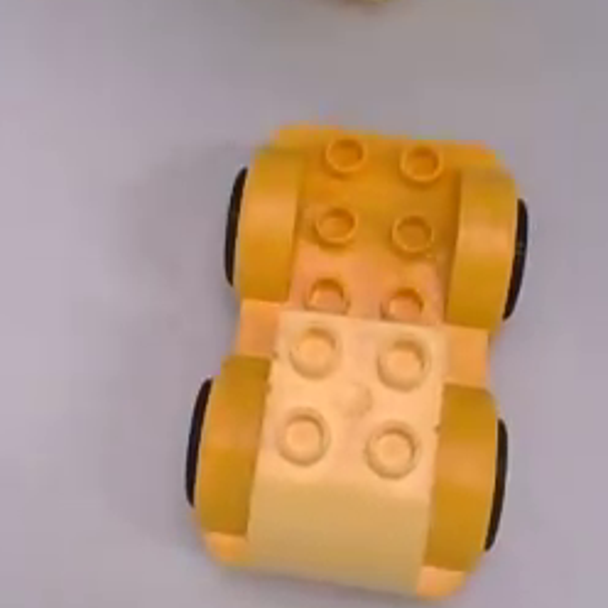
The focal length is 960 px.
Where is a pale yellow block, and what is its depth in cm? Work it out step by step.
Location: (344, 479)
Opposite edges: (331, 580), (363, 322)
Size in the image = sqrt((363 - 331)^2 + (580 - 322)^2) = 260 px
Real size: about 4.8 cm
Distance = focal length * real size / size in the image = 960 * 4.8 / 260 = 17.7 cm
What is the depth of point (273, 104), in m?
0.235
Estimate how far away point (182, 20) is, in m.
0.244
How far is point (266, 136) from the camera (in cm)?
23.3
